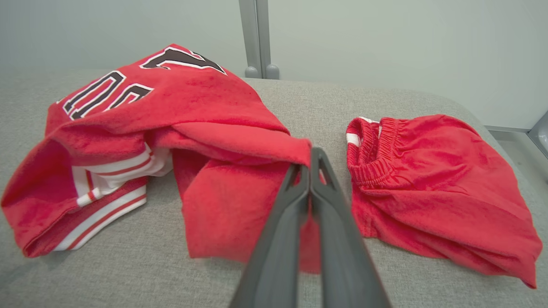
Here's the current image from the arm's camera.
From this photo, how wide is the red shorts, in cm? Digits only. 15
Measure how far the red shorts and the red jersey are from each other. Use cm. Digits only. 22
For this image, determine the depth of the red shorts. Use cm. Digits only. 21
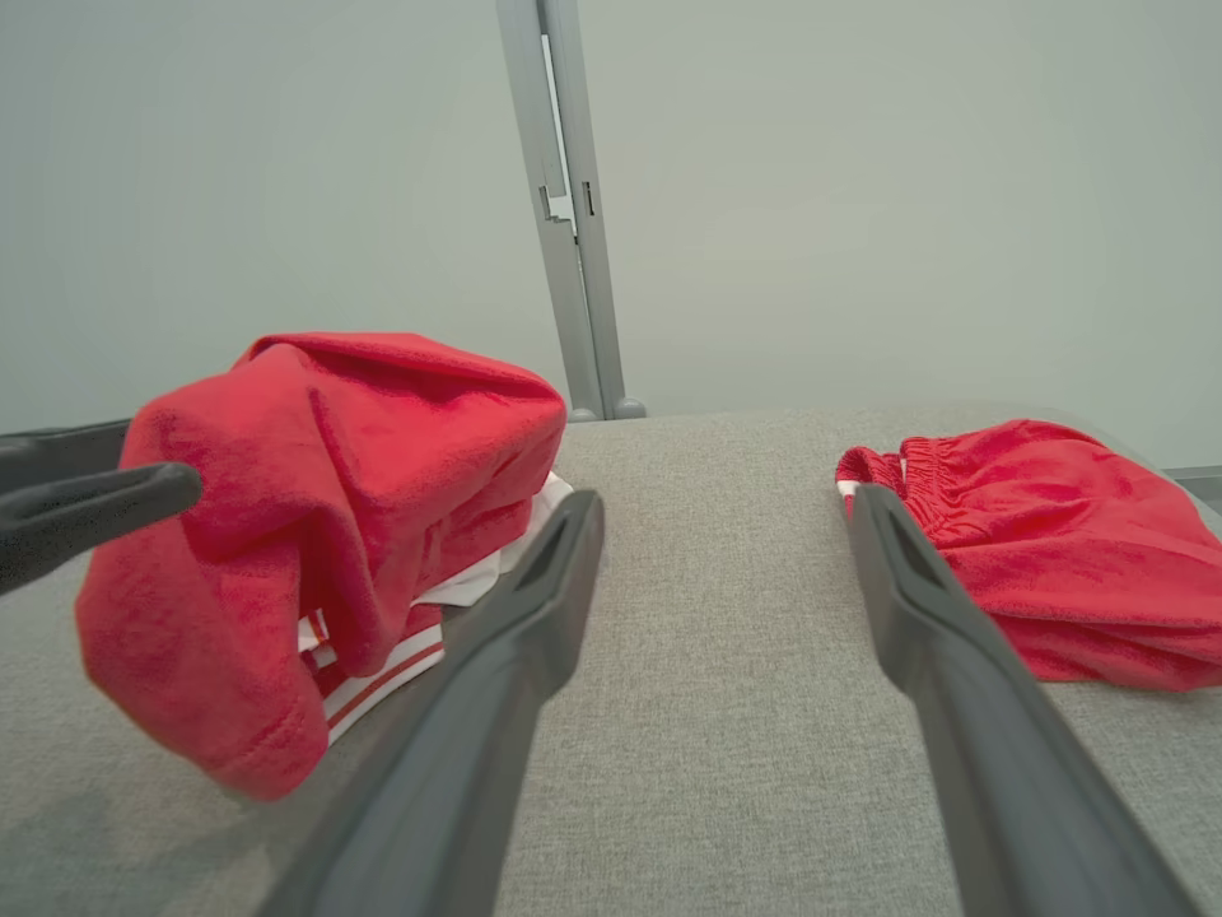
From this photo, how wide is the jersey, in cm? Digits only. 15
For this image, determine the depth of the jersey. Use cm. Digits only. 18
